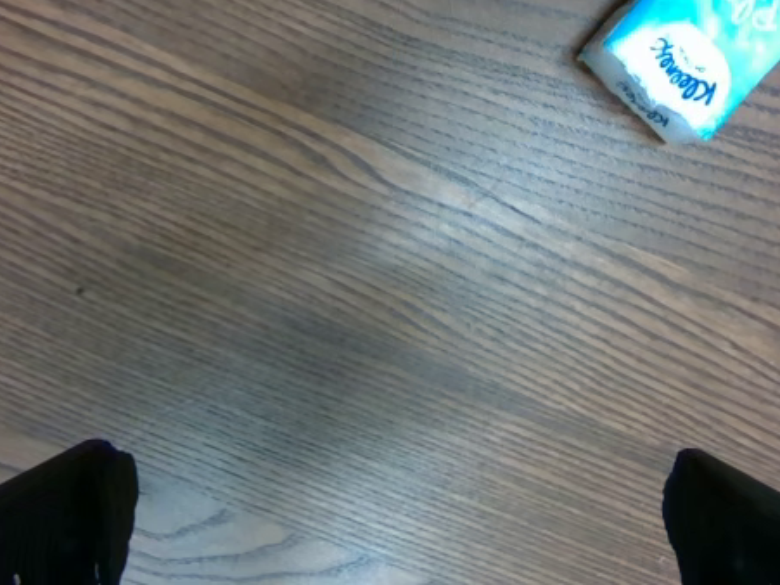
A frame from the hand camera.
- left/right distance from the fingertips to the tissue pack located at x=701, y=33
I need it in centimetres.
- Around 10.3 centimetres to the right.
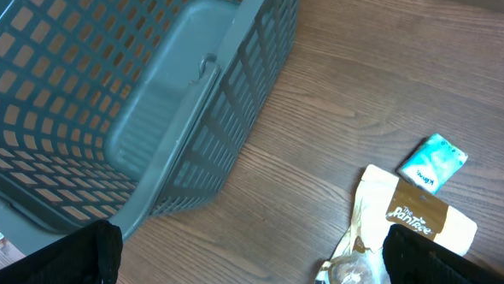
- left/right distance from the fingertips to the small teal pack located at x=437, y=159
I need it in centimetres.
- Around 25.8 centimetres to the right.
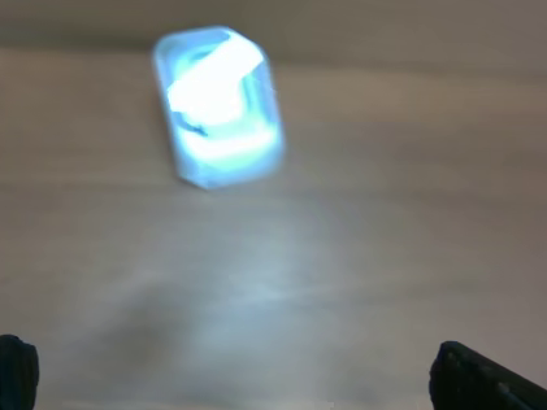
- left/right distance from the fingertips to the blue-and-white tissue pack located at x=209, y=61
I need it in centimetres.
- Around 1.9 centimetres to the left.
